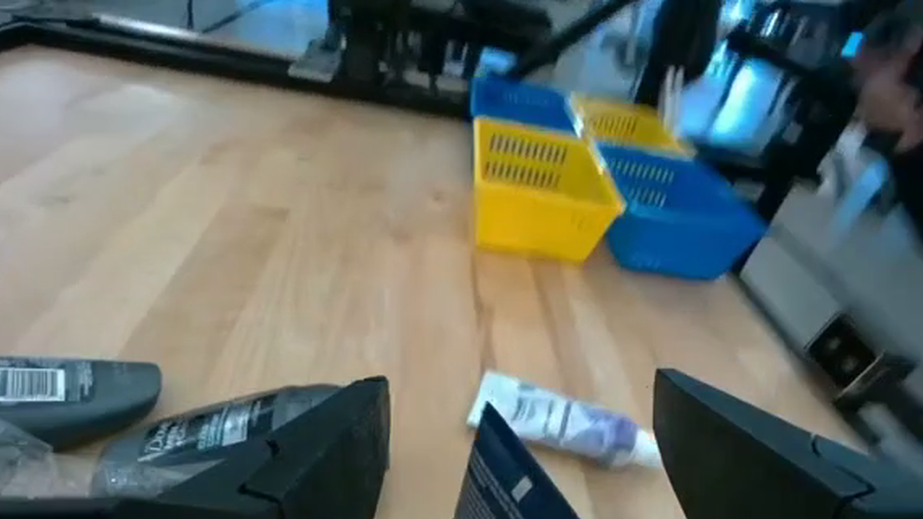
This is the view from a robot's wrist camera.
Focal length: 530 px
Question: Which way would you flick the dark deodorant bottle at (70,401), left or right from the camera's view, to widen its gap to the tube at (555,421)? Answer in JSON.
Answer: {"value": "left"}

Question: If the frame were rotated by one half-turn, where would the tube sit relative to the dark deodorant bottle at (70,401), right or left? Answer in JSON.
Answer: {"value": "left"}

